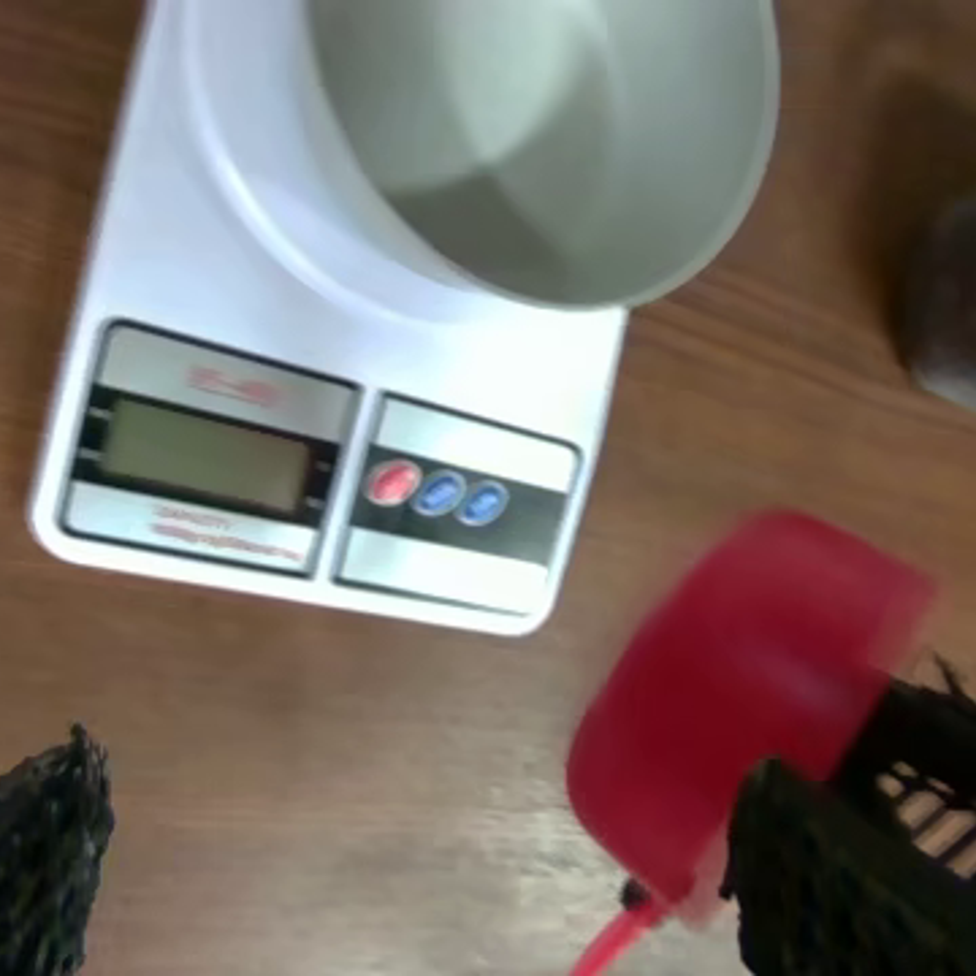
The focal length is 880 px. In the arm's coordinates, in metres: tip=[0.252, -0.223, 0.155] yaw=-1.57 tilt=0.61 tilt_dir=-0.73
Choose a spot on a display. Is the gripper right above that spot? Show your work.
Display: at (191, 451)
Spot straight below the gripper: (180, 599)
Error right in the picture: about -0.001 m
Error up in the picture: about 0.042 m
Picture right, in the arm's axes = (cos(yaw), sin(yaw)) = (cos(-1.57), sin(-1.57)) = (0.001, -1.000)
Picture up, in the arm's axes = (-sin(yaw), cos(yaw)) = (1.000, 0.001)
Move = error right * picture right + error up * picture up = -0.001 * (0.001, -1.000) + 0.042 * (1.000, 0.001) = (0.042, 0.001) m
New position = tip + move = (0.252, -0.223) + (0.042, 0.001) = (0.294, -0.222) m
Distance to move = sqrt(0.042^2 + 0.001^2) = 0.042 m
Lined up (within 0.02 m)? 0.042 >= 0.02, so no
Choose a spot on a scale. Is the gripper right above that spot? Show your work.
Scale: at (329, 416)
Spot straight below the gripper: (180, 599)
Error right in the picture: about 0.036 m
Error up in the picture: about 0.052 m
Picture right, in the arm's axes = (cos(yaw), sin(yaw)) = (cos(-1.57), sin(-1.57)) = (0.001, -1.000)
Picture up, in the arm's axes = (-sin(yaw), cos(yaw)) = (1.000, 0.001)
Move = error right * picture right + error up * picture up = 0.036 * (0.001, -1.000) + 0.052 * (1.000, 0.001) = (0.052, -0.036) m
New position = tip + move = (0.252, -0.223) + (0.052, -0.036) = (0.304, -0.259) m
Distance to move = sqrt(0.052^2 + (-0.036)^2) = 0.063 m
Lined up (within 0.02 m)? 0.063 >= 0.02, so no
